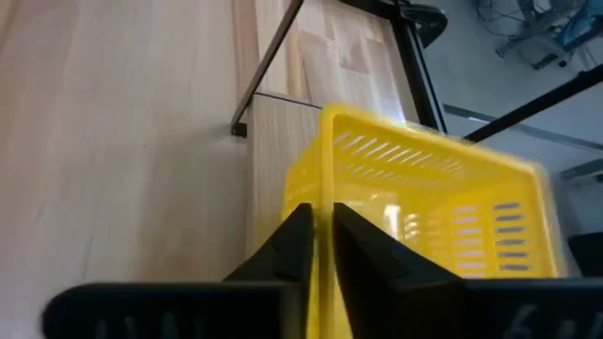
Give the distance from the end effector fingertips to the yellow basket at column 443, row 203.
Roughly 12.5 centimetres

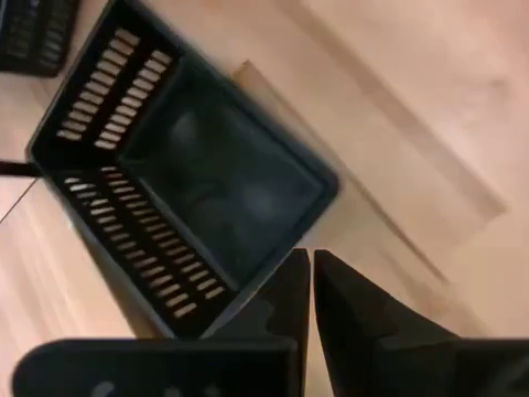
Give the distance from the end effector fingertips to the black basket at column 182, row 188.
Roughly 14.1 centimetres

